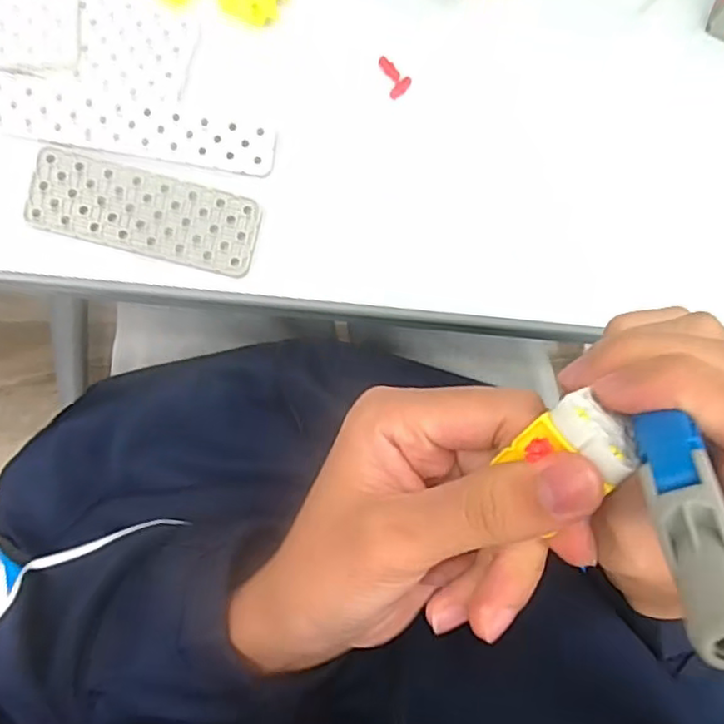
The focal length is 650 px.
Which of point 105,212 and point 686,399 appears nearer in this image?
point 686,399

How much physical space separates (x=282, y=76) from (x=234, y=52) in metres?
0.024

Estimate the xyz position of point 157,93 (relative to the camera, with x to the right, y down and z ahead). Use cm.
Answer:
(-9.2, -12.1, 31.7)

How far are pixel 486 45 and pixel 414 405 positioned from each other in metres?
0.231

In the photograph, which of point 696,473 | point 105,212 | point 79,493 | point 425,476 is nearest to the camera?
point 696,473

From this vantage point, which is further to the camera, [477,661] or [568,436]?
[477,661]

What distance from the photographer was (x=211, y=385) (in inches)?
16.33

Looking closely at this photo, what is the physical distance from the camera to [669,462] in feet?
0.474

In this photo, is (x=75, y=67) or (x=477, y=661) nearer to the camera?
(x=477, y=661)

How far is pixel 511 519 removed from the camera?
6.12 inches

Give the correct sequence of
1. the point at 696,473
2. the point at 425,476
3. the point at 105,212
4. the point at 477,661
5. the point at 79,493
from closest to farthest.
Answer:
the point at 696,473, the point at 425,476, the point at 477,661, the point at 105,212, the point at 79,493

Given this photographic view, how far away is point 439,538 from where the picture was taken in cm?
16.5

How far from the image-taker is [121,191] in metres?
0.310

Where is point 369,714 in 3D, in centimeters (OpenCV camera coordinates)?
(0.3, 15.2, 26.5)

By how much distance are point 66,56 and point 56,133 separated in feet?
0.113

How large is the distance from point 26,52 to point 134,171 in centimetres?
6.5

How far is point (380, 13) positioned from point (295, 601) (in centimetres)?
28.1

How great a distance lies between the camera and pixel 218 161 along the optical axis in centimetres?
31.3

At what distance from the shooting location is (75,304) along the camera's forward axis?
0.778m

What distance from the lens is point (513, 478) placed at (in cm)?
15.7

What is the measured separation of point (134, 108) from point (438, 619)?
0.262 m

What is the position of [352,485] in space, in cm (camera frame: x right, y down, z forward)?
(-0.2, 3.7, 18.9)

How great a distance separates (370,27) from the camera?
0.331m
